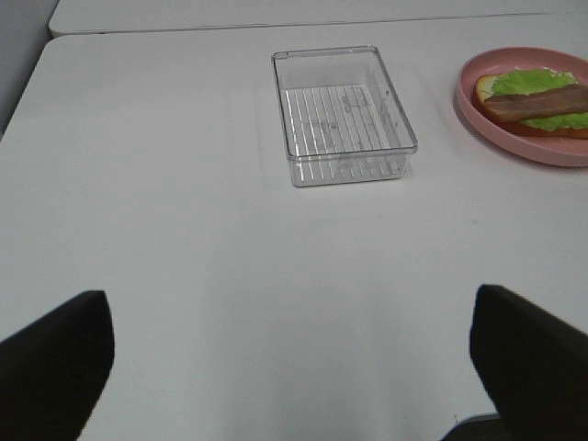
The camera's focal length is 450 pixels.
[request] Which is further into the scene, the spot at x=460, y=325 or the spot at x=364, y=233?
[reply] The spot at x=364, y=233 is deeper.
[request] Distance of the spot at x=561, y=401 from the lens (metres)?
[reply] Around 0.086 m.
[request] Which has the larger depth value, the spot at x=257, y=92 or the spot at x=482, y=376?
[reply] The more distant is the spot at x=257, y=92.
